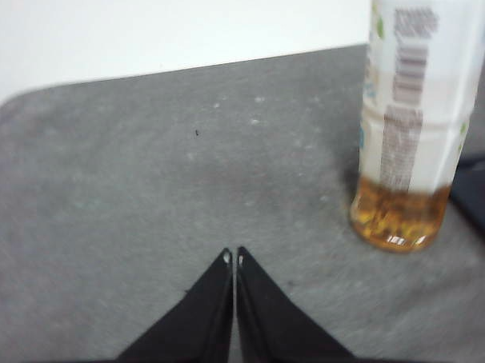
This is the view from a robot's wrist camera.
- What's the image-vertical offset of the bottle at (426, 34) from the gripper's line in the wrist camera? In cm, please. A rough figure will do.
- Moving 7 cm up aligns it.
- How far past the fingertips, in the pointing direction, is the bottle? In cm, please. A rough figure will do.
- 9 cm.
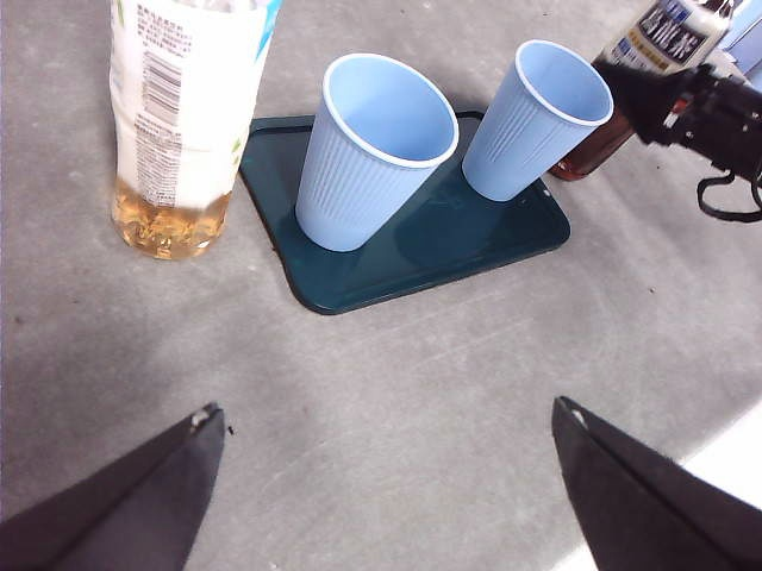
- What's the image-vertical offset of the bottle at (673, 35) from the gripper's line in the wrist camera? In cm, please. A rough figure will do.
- Moving 10 cm up aligns it.
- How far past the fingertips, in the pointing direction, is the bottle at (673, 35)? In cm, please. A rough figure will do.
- 33 cm.
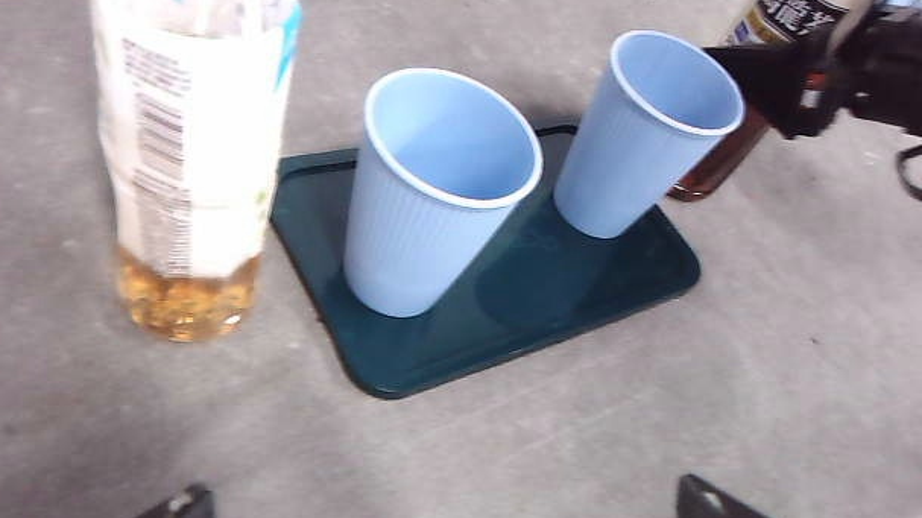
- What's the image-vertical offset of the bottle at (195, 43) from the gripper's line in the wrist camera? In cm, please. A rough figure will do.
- Moving 8 cm up aligns it.
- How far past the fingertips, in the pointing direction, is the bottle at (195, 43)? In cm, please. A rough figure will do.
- 11 cm.
